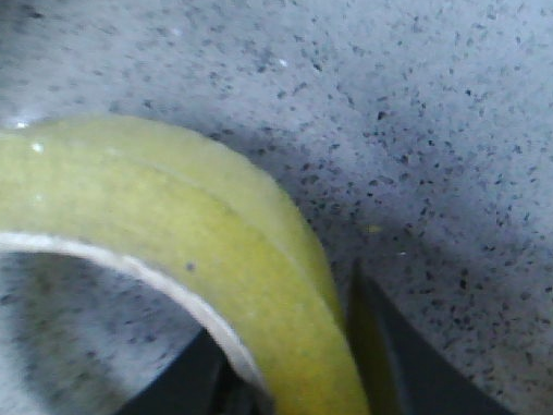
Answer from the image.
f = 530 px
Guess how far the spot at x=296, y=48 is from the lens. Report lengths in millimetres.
172 millimetres.
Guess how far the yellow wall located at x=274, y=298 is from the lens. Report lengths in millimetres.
85 millimetres.
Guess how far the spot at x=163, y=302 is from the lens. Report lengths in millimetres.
176 millimetres.
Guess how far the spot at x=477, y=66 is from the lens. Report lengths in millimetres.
173 millimetres.
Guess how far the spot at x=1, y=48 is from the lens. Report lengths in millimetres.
171 millimetres.
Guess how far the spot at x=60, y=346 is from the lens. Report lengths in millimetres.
176 millimetres.
